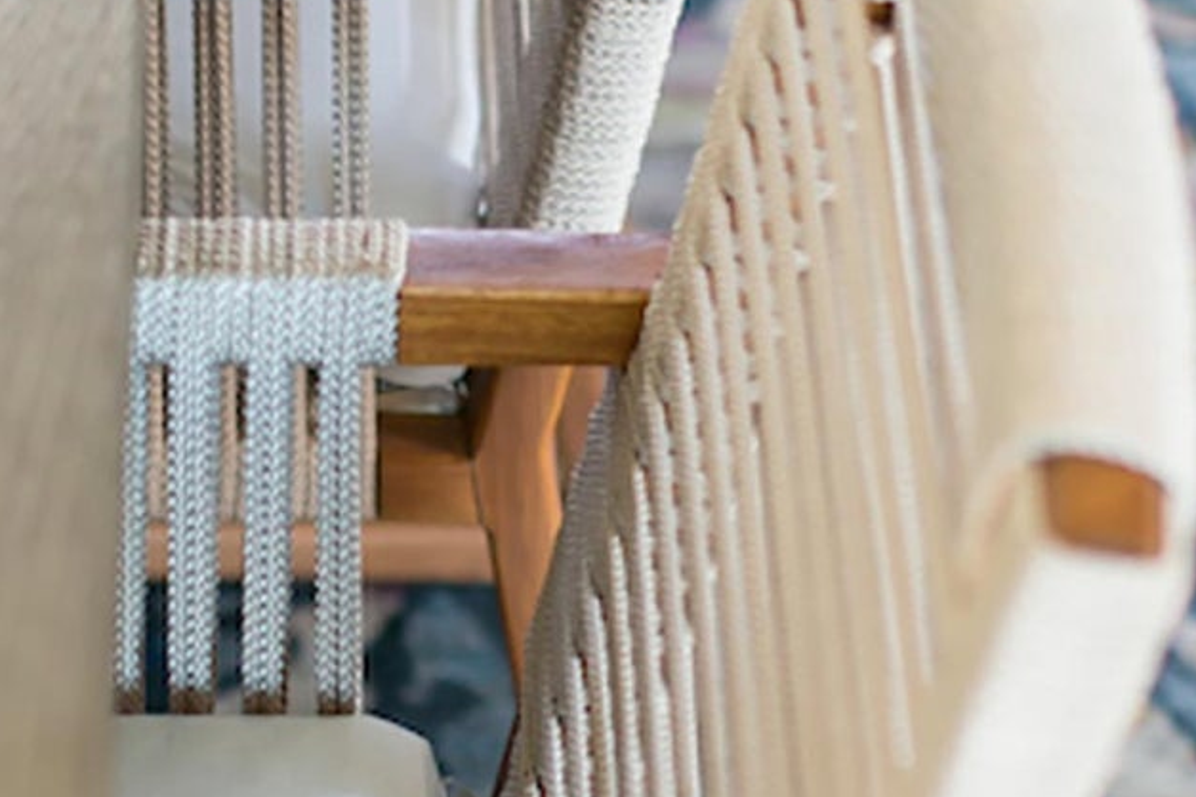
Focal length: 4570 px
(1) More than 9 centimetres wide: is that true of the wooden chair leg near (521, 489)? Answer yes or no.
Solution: No.
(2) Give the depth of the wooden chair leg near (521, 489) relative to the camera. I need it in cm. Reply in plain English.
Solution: The estimated depth of the wooden chair leg near (521, 489) from the camera is 193.7 centimetres.
